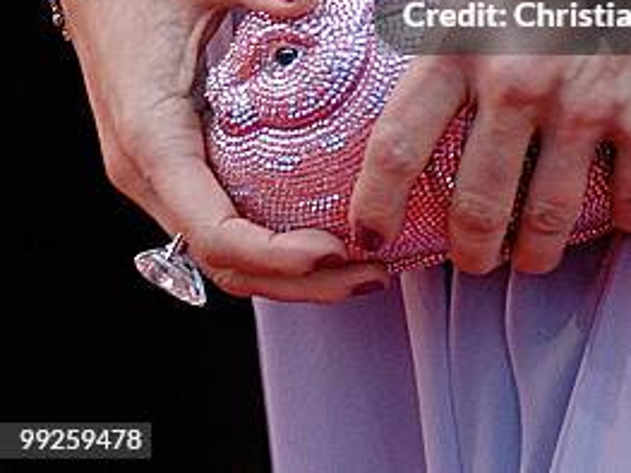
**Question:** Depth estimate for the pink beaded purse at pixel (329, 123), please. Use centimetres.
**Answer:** 119.4 cm

